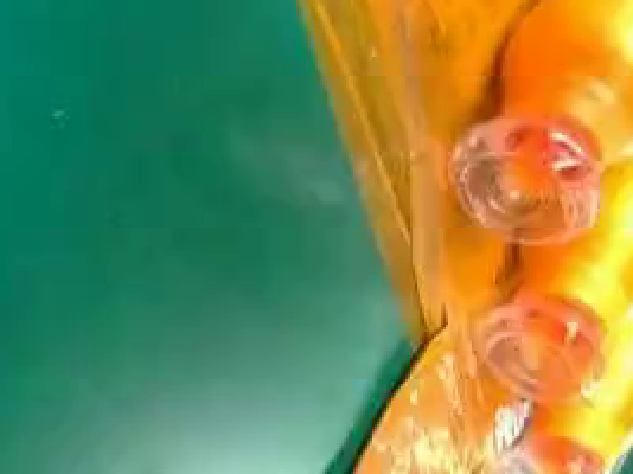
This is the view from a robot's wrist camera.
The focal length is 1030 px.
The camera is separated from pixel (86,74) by 29 cm.
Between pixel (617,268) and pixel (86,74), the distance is 33 cm.
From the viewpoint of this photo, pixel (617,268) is 54 cm away.
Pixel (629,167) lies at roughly 55 cm from the camera.
